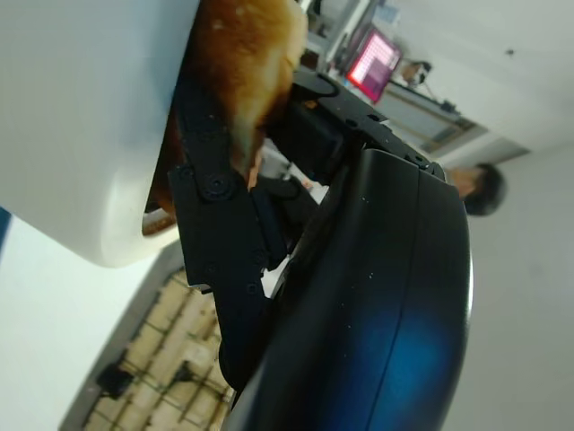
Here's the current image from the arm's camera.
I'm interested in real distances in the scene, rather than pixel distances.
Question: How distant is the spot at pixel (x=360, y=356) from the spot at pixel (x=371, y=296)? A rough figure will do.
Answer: Close to 1 centimetre.

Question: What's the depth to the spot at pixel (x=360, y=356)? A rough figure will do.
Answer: Its depth is about 5 centimetres.

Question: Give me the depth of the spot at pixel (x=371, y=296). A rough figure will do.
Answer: It's 6 centimetres away.

